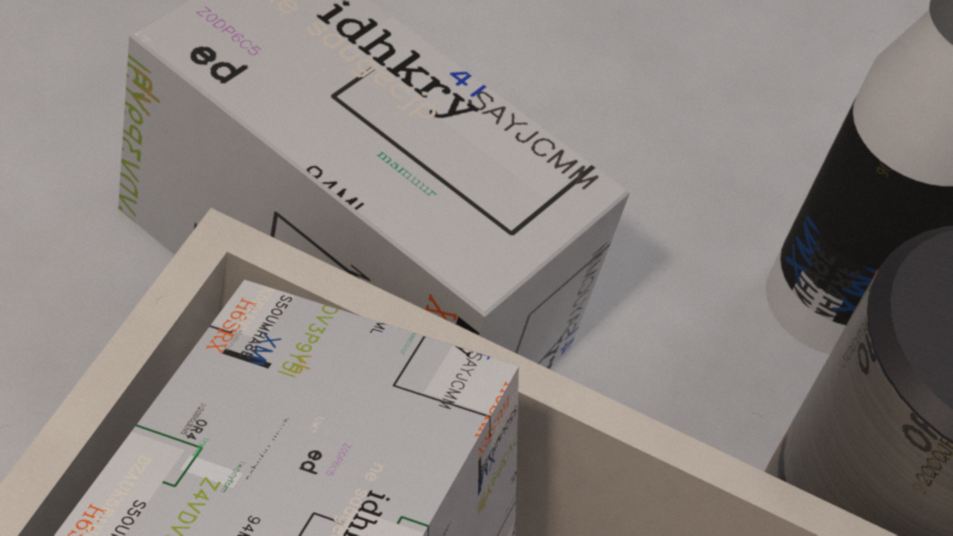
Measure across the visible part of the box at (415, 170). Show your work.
Physical span ≈ 13.9 cm
Endpoints: (126, 83), (614, 231)
Span in pixels = √((614 - 126)² + (231 - 83)²) = 510 px
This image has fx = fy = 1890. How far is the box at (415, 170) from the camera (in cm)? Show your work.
Distance from the camera = focal length · physical span / span in pixels = 1890 · 13.9 / 510 = 51.5 cm
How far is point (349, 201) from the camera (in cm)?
48.1
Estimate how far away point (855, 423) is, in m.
0.452
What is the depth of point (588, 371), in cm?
55.5
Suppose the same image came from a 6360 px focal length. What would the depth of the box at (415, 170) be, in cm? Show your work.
Distance from the camera = focal length · physical span / span in pixels = 6360 · 13.9 / 510 = 173.3 cm
